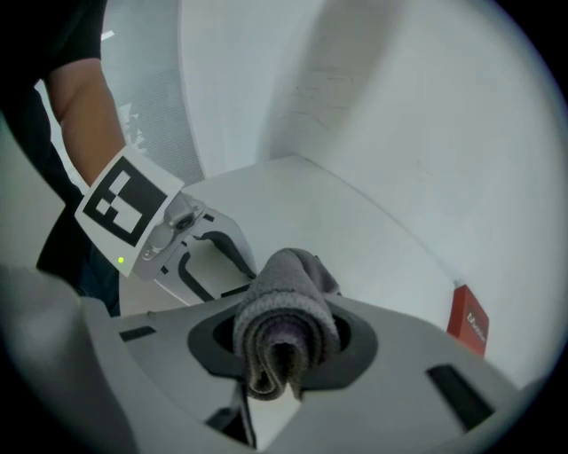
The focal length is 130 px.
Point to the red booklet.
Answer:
(468, 324)

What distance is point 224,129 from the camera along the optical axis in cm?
104.1

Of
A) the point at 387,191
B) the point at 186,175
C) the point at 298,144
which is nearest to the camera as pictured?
the point at 387,191

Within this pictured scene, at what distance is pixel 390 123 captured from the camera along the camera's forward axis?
20.7cm

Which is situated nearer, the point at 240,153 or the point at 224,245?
the point at 224,245

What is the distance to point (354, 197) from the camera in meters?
0.337

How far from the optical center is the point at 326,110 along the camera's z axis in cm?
31.1

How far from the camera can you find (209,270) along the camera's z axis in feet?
0.636

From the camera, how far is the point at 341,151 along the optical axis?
0.345 meters

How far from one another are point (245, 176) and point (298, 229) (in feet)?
0.783

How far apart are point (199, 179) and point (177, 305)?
1.479 metres

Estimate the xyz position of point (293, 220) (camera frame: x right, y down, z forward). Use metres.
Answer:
(0.017, -0.010, 0.273)

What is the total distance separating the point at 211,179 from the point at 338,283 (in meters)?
0.412

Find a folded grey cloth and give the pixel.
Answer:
(284, 331)

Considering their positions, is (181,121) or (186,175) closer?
(181,121)

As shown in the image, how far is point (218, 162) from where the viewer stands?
1.222 metres

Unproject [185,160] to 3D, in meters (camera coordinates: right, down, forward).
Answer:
(-0.967, -0.636, 1.059)

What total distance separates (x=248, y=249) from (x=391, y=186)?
0.353m

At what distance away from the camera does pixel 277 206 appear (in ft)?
0.974
